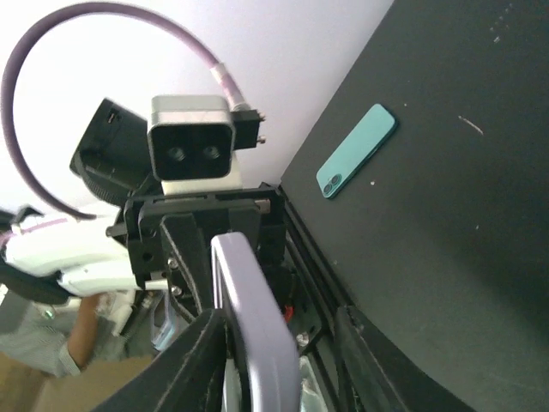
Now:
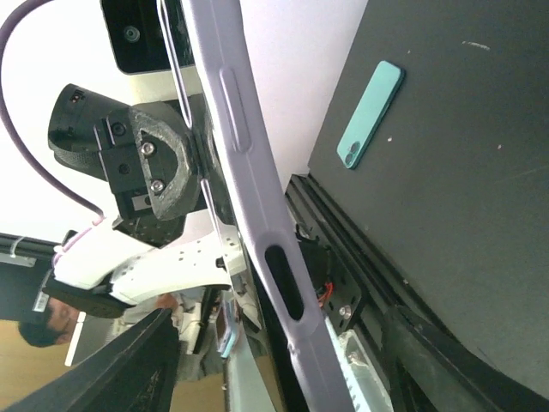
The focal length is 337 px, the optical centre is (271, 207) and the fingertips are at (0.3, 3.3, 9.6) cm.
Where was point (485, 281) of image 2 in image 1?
[443, 345]
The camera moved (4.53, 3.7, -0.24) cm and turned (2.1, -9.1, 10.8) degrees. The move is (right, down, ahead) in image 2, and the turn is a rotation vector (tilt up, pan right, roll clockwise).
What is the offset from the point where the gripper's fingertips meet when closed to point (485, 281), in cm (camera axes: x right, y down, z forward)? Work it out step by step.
In image 1: (443, 345)
Lens distortion: small
With the camera's turn undone = (443, 345) rotated by (-2.1, 9.1, -10.8) degrees = (549, 331)
Shift in x = 549 − 485 = 64 px
Pixels from centre = 549 − 271 = 278 px
Depth = (focal length × move right − pixels from centre × move ahead) ÷ shift = (337 × 4.53 − 278 × (-0.24)) ÷ 64 = (1526.61 − (-66.72)) ÷ 64 = 1593.33 ÷ 64 = 24.9 cm
Right of the camera ≈ 16.0 cm
Down from the camera ≈ 5.6 cm
Offset = (right, down, depth) − fingertips = (16.0, 5.6, 24.9) − (0.3, 3.3, 9.6) = (15.7, 2.3, 15.3) cm
Would closing now pinch that exact spot? no
